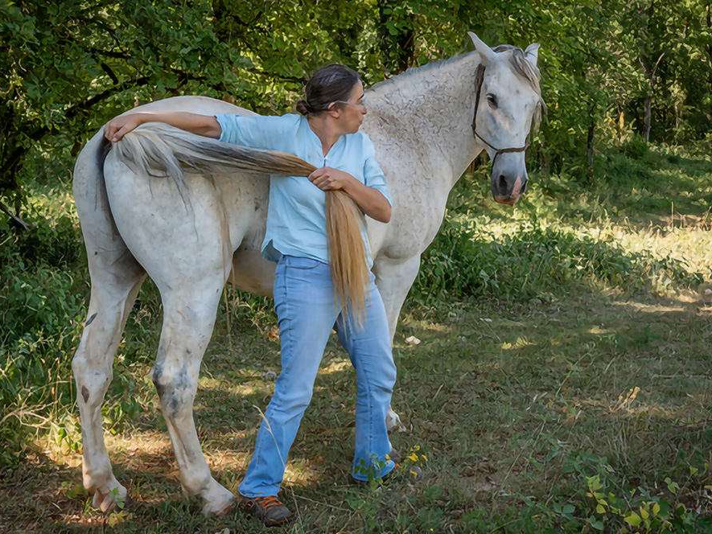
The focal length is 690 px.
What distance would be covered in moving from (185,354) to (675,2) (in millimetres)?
27166

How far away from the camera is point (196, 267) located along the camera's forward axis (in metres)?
2.89

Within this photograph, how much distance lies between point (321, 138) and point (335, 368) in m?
2.51

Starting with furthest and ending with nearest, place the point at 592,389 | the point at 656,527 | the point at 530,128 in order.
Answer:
the point at 592,389 > the point at 530,128 > the point at 656,527

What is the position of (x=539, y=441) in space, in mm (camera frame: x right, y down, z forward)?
(1013, 962, 3828)

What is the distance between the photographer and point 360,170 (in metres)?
3.03

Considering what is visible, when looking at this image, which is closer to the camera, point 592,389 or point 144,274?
point 144,274

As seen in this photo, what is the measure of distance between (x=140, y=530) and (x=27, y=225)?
405 cm

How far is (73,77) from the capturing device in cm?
473

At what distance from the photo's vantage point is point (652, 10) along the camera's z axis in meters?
24.9

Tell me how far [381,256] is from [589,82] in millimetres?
12729

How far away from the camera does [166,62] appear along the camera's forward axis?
4.81 m

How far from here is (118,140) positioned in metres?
2.83

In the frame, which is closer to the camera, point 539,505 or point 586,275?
point 539,505

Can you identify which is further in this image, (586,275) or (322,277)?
(586,275)

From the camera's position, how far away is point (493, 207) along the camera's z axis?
12.3 metres

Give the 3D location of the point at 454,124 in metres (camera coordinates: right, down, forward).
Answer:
(0.56, -0.82, 3.96)

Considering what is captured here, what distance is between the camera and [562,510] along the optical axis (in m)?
2.85

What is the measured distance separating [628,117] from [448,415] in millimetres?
27078

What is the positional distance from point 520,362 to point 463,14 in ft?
14.0

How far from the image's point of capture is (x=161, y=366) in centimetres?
289

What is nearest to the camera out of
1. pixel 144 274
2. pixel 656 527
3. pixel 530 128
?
pixel 656 527

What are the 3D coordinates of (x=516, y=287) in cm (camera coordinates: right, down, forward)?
(164, 21, 709)
